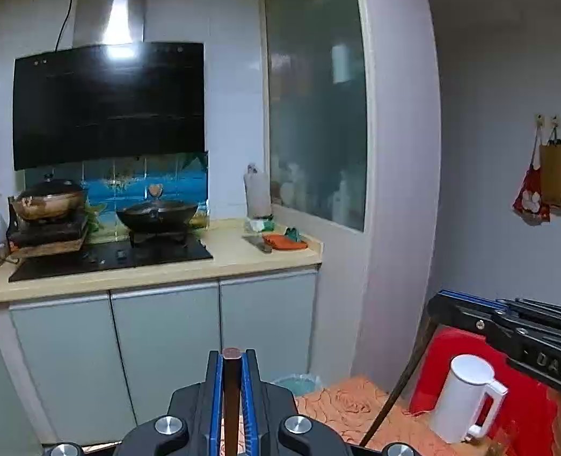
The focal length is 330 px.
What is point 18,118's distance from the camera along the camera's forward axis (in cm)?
100.7

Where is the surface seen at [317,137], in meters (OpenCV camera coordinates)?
(0.143, -0.340, 1.214)

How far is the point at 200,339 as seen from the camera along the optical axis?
3.561 ft

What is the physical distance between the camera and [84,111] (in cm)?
114.2

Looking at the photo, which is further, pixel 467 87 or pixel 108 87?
pixel 467 87

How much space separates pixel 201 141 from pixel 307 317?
865 millimetres

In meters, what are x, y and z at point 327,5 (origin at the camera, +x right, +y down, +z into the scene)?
(0.204, -0.823, 1.010)

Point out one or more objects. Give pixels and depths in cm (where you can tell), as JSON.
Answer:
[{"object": "dark wooden chopstick", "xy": [229, 451]}, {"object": "red chair", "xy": [523, 408]}, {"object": "white kettle", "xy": [467, 400], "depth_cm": 67.2}]

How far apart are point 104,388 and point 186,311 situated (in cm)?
43.2

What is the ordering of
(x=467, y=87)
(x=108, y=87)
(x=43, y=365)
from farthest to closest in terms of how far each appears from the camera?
(x=467, y=87) → (x=108, y=87) → (x=43, y=365)

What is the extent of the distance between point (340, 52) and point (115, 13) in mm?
998

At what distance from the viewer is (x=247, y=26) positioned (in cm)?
149.1

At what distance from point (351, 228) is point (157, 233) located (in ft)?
2.349

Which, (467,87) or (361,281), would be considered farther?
(467,87)

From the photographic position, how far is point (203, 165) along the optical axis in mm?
1529

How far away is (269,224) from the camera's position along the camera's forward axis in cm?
155.7

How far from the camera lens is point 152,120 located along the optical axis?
1283mm

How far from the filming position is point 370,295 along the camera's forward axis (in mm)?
1006
